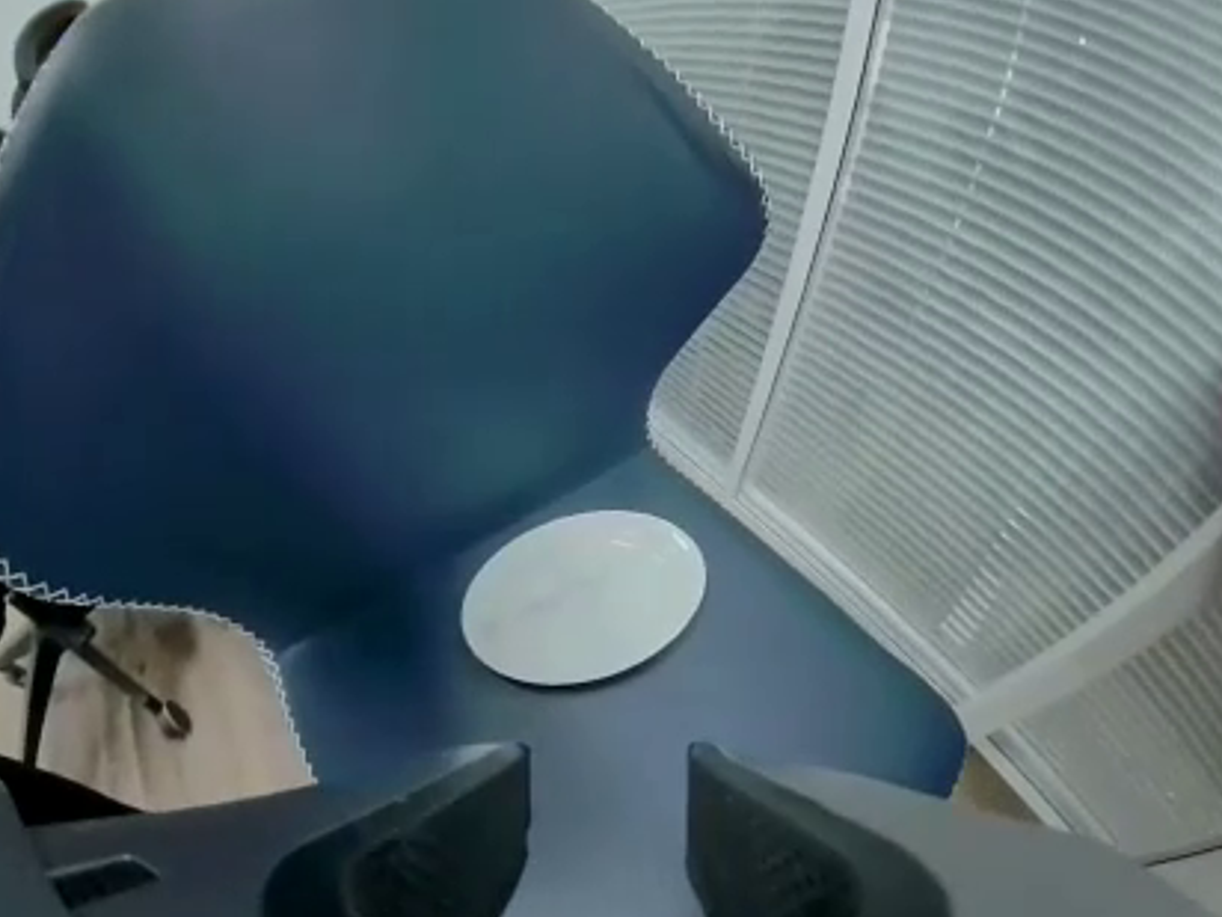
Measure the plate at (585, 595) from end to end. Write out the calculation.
Physical span ≈ 17.9 cm
Opposite edges: (468, 637), (702, 559)
Span in pixels = √((702 - 468)² + (637 - 559)²) = 247 px
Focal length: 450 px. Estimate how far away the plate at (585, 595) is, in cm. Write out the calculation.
Depth = focal length · physical span / span in pixels = 450 · 17.9 / 247 = 32.6 cm
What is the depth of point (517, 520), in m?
0.369
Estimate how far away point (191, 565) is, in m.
0.205
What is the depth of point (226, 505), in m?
0.203
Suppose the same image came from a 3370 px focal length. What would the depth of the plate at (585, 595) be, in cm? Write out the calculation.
Depth = focal length · physical span / span in pixels = 3370 · 17.9 / 247 = 244.2 cm
